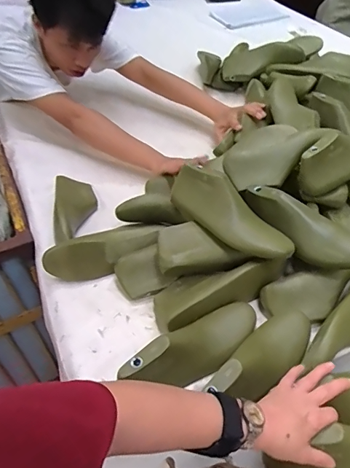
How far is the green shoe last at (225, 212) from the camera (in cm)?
73.6
